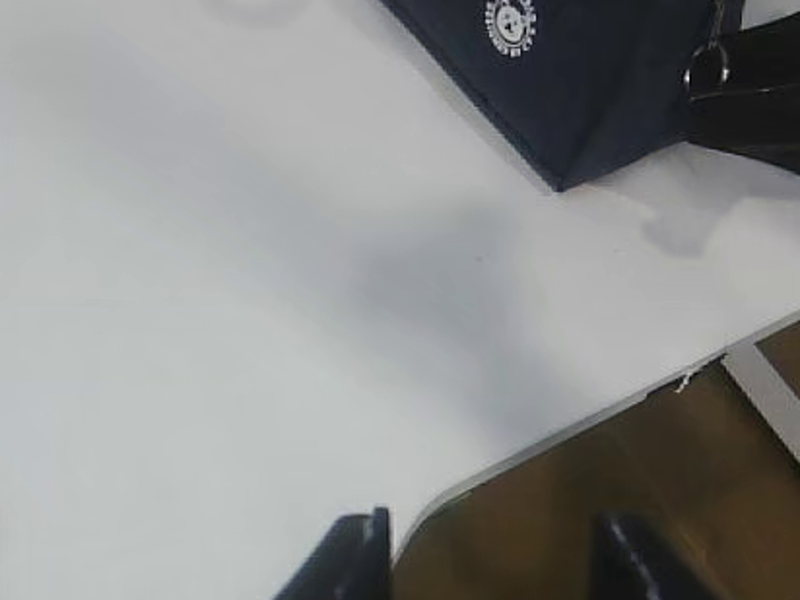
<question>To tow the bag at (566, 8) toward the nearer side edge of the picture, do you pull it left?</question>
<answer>No.</answer>
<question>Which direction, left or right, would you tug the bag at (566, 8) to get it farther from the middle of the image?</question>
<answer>Right.</answer>
